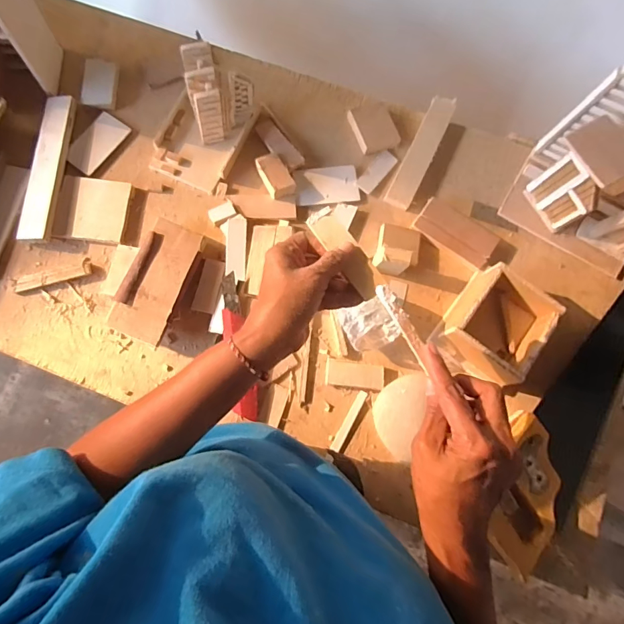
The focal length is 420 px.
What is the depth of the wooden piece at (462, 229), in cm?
55.7
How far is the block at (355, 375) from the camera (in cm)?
51.6
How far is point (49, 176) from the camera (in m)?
0.57
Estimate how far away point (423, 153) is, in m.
0.58
